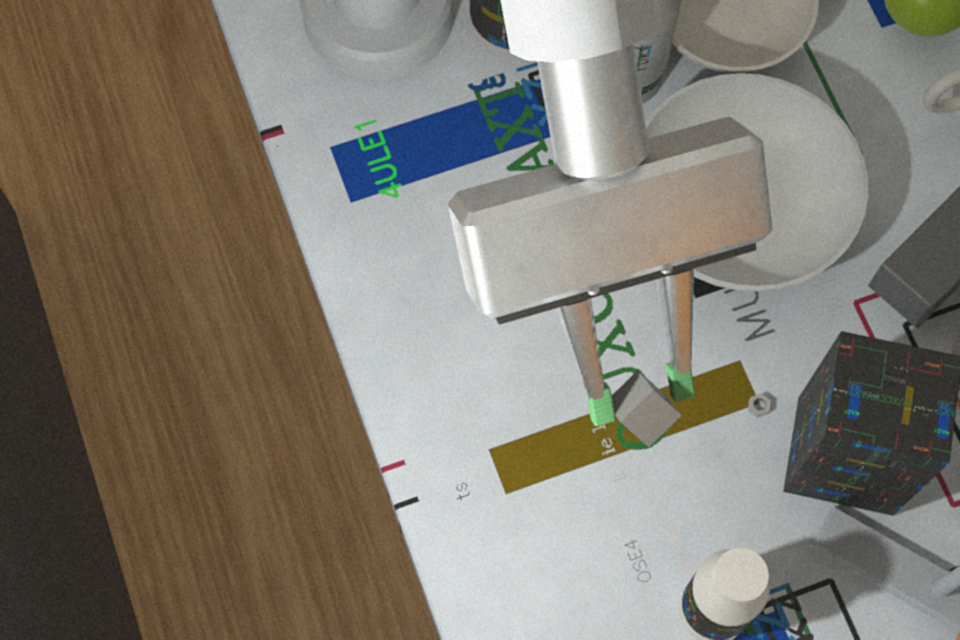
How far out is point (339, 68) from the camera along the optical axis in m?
1.120

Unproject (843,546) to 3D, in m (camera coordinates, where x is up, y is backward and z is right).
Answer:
(-0.141, -1.003, 0.226)

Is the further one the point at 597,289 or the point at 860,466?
the point at 860,466

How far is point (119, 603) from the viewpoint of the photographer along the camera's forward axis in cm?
154.7

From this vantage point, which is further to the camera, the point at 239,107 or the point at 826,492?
the point at 239,107

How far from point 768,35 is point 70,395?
0.902 metres

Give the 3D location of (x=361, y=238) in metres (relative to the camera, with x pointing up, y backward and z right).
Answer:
(0.055, -1.085, -0.080)

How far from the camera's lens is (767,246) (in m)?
1.082

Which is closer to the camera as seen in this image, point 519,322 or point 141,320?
point 519,322

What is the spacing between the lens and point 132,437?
5.564 feet

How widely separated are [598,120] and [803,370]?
17.41 inches

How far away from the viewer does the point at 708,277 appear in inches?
40.76

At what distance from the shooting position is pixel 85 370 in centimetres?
172.1

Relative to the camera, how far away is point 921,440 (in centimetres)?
90.7

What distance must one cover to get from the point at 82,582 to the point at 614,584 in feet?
1.841

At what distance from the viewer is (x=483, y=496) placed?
1024 mm

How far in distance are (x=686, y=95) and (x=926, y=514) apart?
316mm
